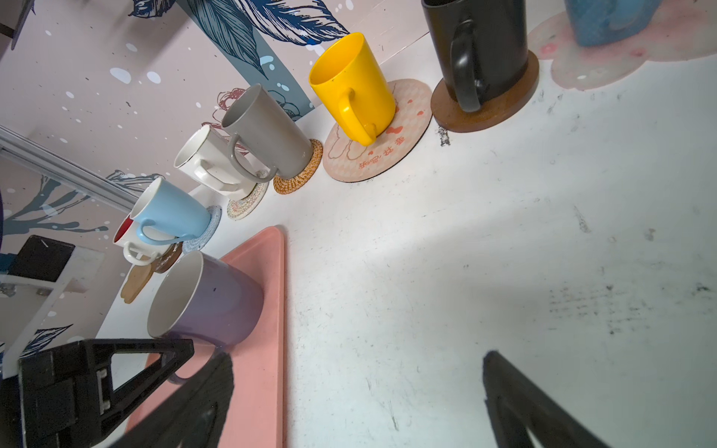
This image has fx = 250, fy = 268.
[request] move needed by the fingertips to reach the dark brown coaster at (501, 108), gripper frame
Report lengths in m.
[reply] right 0.146; up 0.068; forward 0.207
[request] Gripper-frame vertical error to the tray at (255, 417), in m?
[reply] down 0.183
[request] Compute the depth of the tray at (255, 417) in camera coordinates. Report lengths in m. Digits only.
[reply] 0.244
[request] Is the tray at (255, 417) to the gripper's left or to its right?
[reply] left
